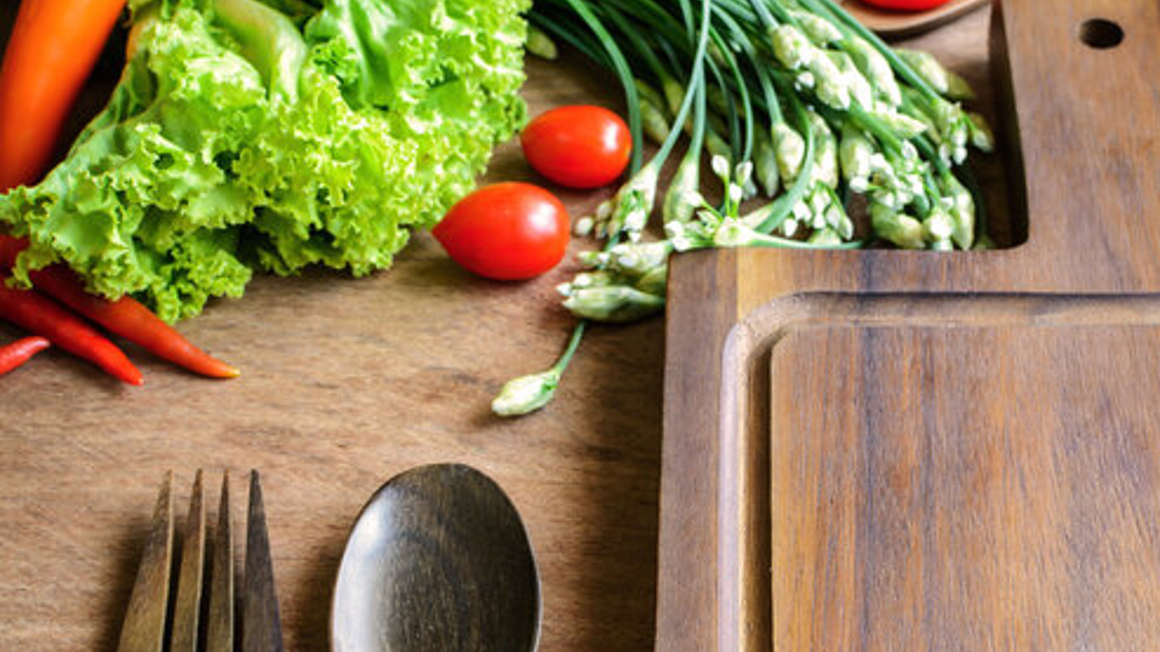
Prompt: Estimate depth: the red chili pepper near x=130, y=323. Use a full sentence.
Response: The range from the camera to the red chili pepper near x=130, y=323 is 0.476 m.

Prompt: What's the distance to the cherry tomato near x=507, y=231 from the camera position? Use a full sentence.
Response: Measured from the camera, the cherry tomato near x=507, y=231 is 0.482 m away.

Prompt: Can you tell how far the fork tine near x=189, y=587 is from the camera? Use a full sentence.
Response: The camera sees the fork tine near x=189, y=587 at a depth of 0.437 m.

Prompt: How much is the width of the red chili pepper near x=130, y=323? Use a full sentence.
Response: The true width of the red chili pepper near x=130, y=323 is 0.009 m.

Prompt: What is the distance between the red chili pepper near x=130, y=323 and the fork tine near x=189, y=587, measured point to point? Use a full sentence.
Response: Between the red chili pepper near x=130, y=323 and the fork tine near x=189, y=587, the distance is 0.074 m.

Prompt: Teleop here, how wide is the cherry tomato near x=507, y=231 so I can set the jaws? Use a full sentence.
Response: The real width of the cherry tomato near x=507, y=231 is roughly 0.023 m.

